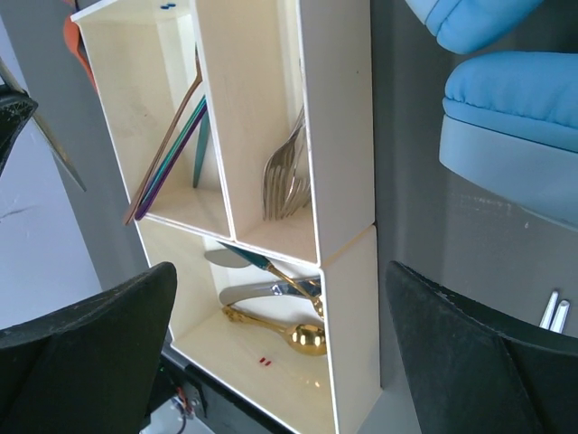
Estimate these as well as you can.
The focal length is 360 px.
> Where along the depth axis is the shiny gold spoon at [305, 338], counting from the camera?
The camera sees the shiny gold spoon at [305, 338] at a depth of 13.0 inches.
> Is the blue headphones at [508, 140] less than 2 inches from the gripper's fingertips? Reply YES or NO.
NO
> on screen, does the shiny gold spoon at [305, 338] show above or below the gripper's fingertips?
The shiny gold spoon at [305, 338] appears below the gripper's fingertips in the image.
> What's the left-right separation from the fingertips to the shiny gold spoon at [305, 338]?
With respect to the gripper tips, the lateral displacement of the shiny gold spoon at [305, 338] is 0.8 inches to the right.
